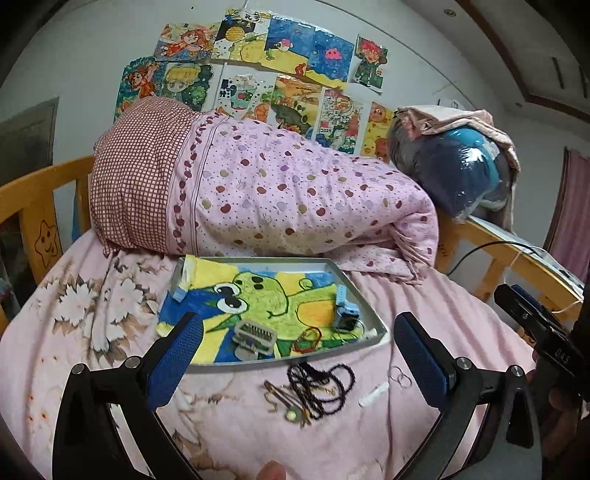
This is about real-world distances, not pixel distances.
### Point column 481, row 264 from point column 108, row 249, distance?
97.1 cm.

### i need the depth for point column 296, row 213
45.2 cm.

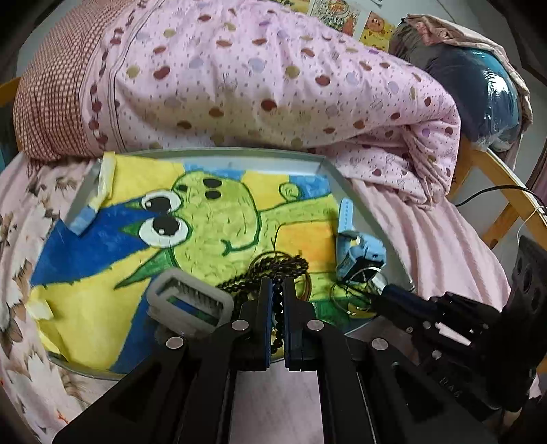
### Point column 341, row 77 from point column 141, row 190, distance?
28.6 cm.

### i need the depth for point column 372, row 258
17.5 cm.

